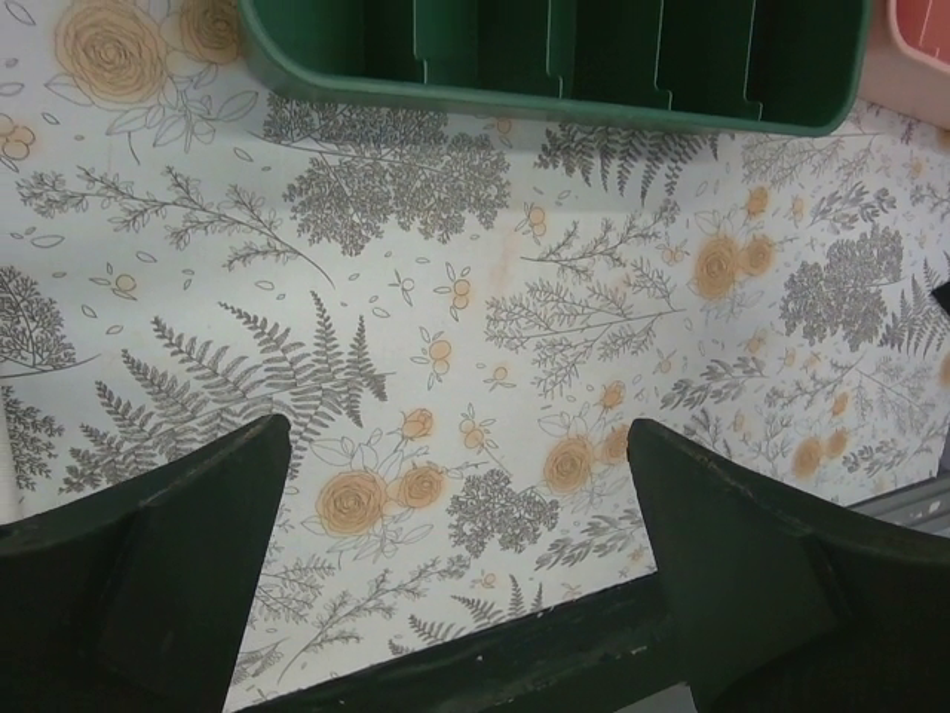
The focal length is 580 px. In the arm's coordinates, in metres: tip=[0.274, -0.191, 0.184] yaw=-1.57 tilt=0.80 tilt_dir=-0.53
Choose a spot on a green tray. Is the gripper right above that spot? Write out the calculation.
Green tray: pixel (693, 66)
Where the gripper would land: (309, 335)
Offset right in the image ≈ 0.202 m
Offset up in the image ≈ 0.141 m
Image right, in the arm's axes = (cos(yaw), sin(yaw)) = (cos(-1.57), sin(-1.57)) = (0.001, -1.000)
Image up, in the arm's axes = (-sin(yaw), cos(yaw)) = (1.000, 0.001)
Move = offset right × image right + offset up × image up = 0.202 × (0.001, -1.000) + 0.141 × (1.000, 0.001) = (0.141, -0.202) m
Target = tip + move = (0.274, -0.191) + (0.141, -0.202) = (0.415, -0.393) m
Distance to move = √(0.141² + (-0.202)²) = 0.246 m
Lined up (within 0.02 m)? 0.246 ≥ 0.02, so no
